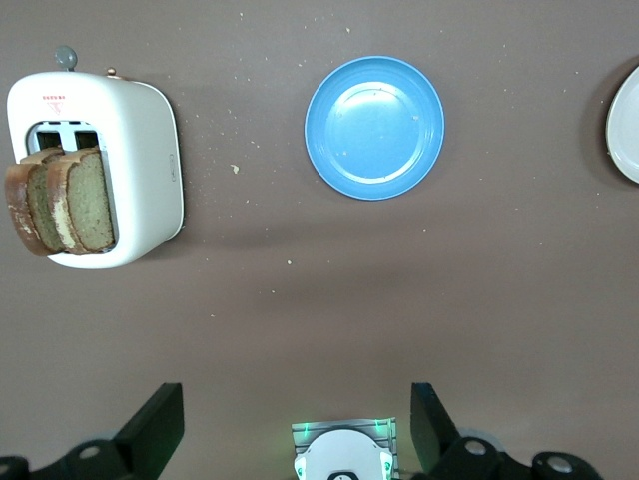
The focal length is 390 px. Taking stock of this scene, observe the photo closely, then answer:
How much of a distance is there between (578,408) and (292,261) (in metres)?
0.597

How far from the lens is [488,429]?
0.724 meters

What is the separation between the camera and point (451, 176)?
1.940 ft

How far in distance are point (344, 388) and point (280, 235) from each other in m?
0.306

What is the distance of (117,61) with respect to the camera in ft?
1.785

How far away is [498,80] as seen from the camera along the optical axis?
0.553 metres

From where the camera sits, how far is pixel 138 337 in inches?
26.35

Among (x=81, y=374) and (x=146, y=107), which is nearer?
(x=146, y=107)

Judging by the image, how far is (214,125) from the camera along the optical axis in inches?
22.41

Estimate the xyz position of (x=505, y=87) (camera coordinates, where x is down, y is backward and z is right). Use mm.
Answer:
(-226, -555, 264)

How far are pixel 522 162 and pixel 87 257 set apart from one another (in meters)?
0.615

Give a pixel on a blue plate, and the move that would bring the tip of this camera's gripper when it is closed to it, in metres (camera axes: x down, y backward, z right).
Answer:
(374,126), offset (-0.234, -0.399, 0.086)

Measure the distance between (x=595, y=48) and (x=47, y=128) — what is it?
71.2 cm

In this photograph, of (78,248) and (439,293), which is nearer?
(78,248)

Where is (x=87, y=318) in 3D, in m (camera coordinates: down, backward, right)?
(0.127, -0.659, -0.404)

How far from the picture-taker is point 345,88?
54.5 centimetres

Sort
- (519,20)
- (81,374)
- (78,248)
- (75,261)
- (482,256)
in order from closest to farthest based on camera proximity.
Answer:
(78,248) < (75,261) < (519,20) < (482,256) < (81,374)

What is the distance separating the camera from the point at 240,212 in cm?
60.7
